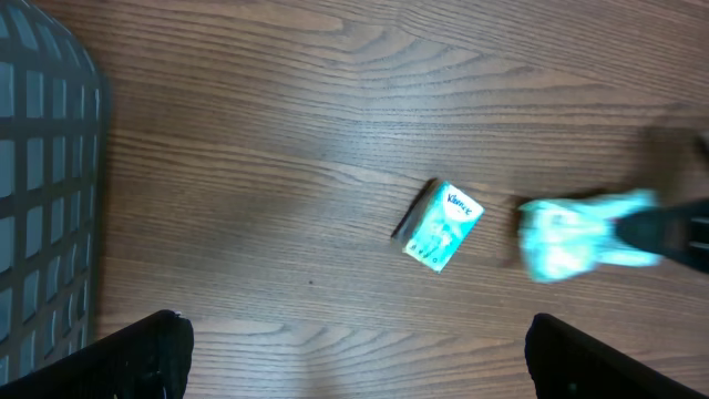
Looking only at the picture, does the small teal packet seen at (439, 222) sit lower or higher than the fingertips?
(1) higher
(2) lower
(1) higher
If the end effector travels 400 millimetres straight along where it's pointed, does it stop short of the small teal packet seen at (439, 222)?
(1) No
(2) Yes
(1) No
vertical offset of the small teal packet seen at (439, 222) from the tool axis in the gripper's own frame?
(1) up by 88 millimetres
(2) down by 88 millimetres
(2) down by 88 millimetres
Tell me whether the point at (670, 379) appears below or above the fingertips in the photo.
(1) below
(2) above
(1) below
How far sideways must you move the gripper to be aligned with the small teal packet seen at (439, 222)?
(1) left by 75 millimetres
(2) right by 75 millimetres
(2) right by 75 millimetres
